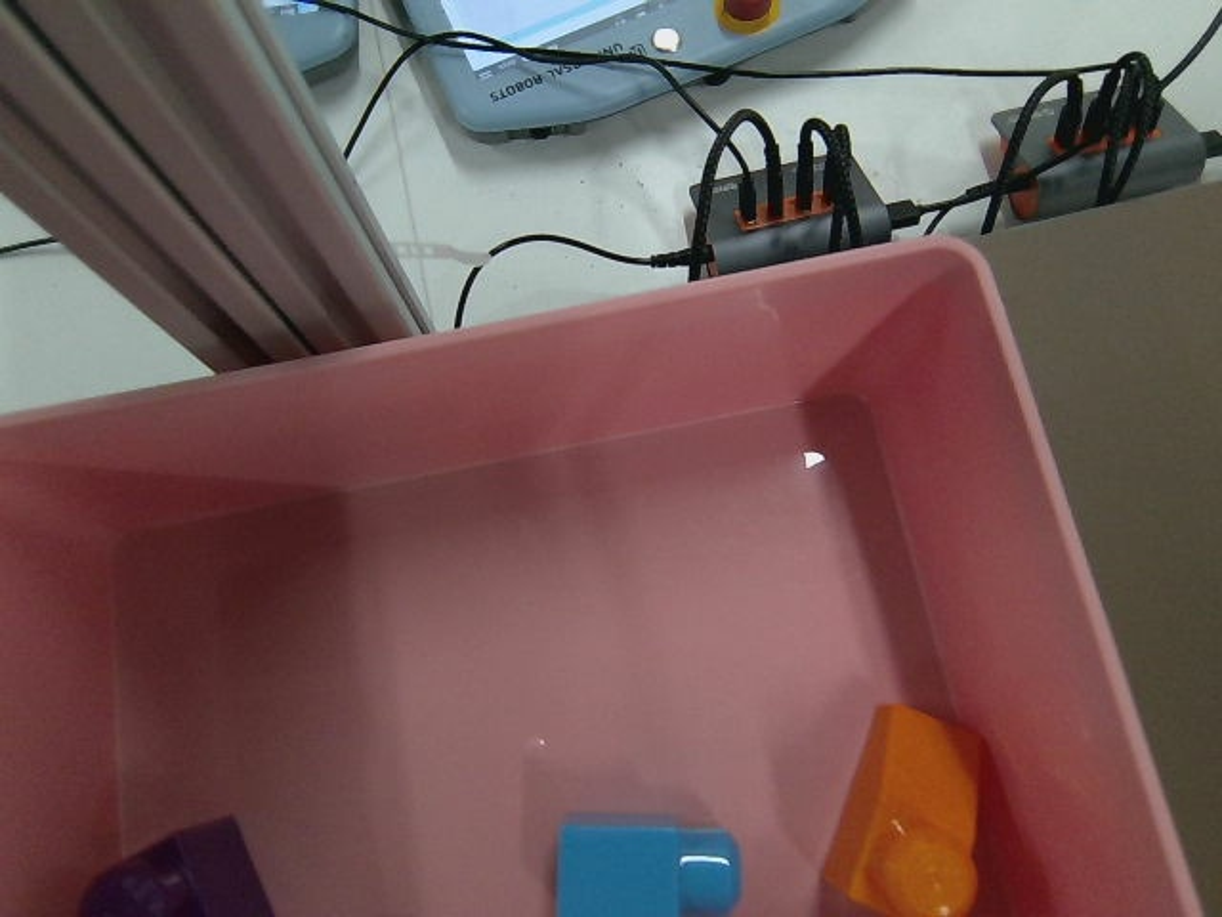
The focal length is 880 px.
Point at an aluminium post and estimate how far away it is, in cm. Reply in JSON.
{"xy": [210, 211], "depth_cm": 20.3}
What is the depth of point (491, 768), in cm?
31.7
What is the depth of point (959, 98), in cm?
52.4
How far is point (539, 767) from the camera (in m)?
0.316
